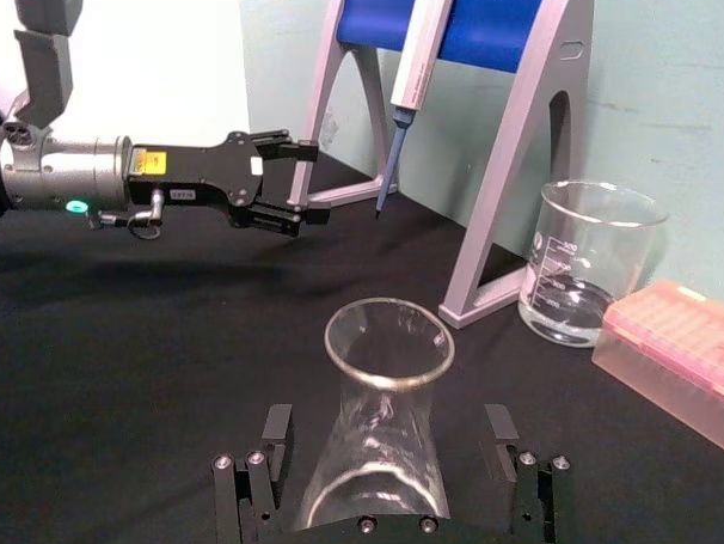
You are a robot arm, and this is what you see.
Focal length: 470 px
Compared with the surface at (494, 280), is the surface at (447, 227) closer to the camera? No
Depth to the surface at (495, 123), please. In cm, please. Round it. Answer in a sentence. I'd estimate 51 cm.
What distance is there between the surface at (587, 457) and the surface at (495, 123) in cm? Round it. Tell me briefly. About 35 cm.
